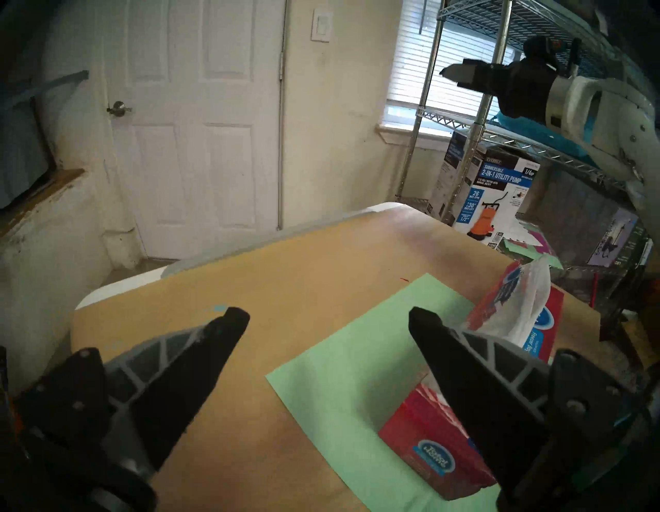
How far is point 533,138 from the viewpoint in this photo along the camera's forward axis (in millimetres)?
810

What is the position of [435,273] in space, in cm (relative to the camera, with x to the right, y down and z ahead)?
(16.7, 2.9, 38.5)

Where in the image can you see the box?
(427,439)

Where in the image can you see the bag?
(528, 296)

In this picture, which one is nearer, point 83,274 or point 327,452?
point 327,452

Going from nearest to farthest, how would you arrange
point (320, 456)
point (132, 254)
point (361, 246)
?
point (320, 456) → point (361, 246) → point (132, 254)

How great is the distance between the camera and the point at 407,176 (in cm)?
112.6

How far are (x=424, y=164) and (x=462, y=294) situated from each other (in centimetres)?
91.5

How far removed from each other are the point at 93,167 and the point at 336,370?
1.520 meters

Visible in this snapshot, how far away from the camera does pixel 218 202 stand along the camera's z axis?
48.30 inches

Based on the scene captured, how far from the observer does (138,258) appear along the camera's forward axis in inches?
53.87

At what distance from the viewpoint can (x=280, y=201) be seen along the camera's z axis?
3.962 ft

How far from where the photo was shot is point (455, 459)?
13.1 cm

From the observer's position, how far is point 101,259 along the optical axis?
46.72 inches

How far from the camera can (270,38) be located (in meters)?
0.831

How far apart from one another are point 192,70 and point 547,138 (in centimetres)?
138.1

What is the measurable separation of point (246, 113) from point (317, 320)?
3.379ft

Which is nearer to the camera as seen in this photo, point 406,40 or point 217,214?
point 406,40

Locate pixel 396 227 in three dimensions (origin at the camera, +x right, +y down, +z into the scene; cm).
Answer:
(13.4, -5.4, 49.4)
